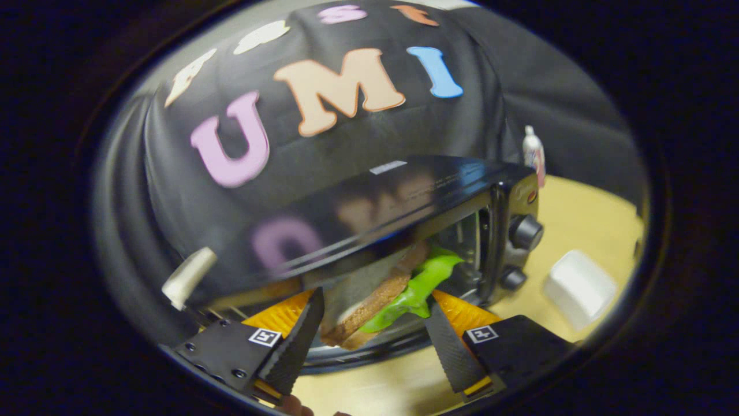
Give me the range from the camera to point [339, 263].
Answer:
8.7 cm.
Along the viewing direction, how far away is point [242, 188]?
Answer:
48.5 cm.
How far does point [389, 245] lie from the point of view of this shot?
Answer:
9.2 cm.
